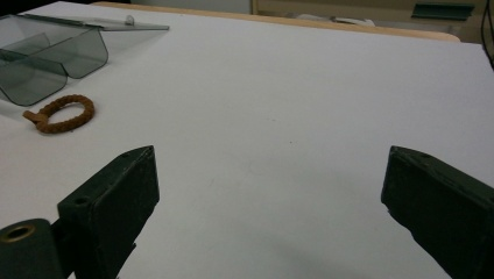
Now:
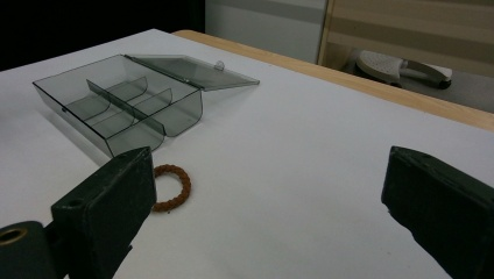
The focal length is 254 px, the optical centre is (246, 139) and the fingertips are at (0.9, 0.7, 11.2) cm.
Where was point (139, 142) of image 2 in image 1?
[42, 88]
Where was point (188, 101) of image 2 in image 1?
[87, 43]
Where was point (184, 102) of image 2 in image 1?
[83, 46]
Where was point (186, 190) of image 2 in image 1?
[89, 110]
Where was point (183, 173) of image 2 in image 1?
[85, 98]
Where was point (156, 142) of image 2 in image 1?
[59, 85]
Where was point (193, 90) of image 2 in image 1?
[90, 29]
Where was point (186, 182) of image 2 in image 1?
[88, 104]
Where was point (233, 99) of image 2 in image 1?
[143, 44]
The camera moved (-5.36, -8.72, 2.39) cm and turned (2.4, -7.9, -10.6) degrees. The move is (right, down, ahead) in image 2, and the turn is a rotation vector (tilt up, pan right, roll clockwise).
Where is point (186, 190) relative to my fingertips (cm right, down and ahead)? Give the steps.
Match in image 1: (89, 110)
Lens distortion: small
With the camera's turn undone = (89, 110) rotated by (-2.4, 7.9, 10.6) degrees = (141, 99)
Disparity in y = 99 - 190 = -91 px
Pixels from centre = 99 - 139 = -40 px
Depth = (focal length · move down - pixels from centre · move ahead) / disparity = (254 · (-8.72) - (-40) · 2.39) / (-91) = (-2214.88 - (-95.6)) / (-91) = -2119.28 / (-91) = 23.3 cm
Right of the camera = (x - centre x) · depth / focal length = (186 - 246) · 23.3 / 254 = -5.5 cm
Down from the camera = (y - centre y) · depth / focal length = (190 - 139) · 23.3 / 254 = 4.7 cm
From the fingertips = (right, down, depth) - fingertips = (-5.5, 4.7, 23.3) - (0.9, 0.7, 11.2) = (-6.4, 4.0, 12.1) cm
Between the fingers? no
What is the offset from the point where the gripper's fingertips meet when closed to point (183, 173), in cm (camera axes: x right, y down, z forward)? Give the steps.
Match in image 1: (85, 98)
Lens distortion: small
With the camera's turn undone = (85, 98) rotated by (-2.4, 7.9, 10.6) degrees = (139, 88)
Disparity in y = 88 - 173 = -85 px
Pixels from centre = 88 - 139 = -51 px
Depth = (focal length · move down - pixels from centre · move ahead) / disparity = (254 · (-8.72) - (-51) · 2.39) / (-85) = (-2214.88 - (-121.89)) / (-85) = -2092.99 / (-85) = 24.6 cm
Right of the camera = (x - centre x) · depth / focal length = (183 - 246) · 24.6 / 254 = -6.1 cm
Down from the camera = (y - centre y) · depth / focal length = (173 - 139) · 24.6 / 254 = 3.3 cm
From the fingertips = (right, down, depth) - fingertips = (-6.1, 3.3, 24.6) - (0.9, 0.7, 11.2) = (-7.0, 2.6, 13.4) cm
Between the fingers? no
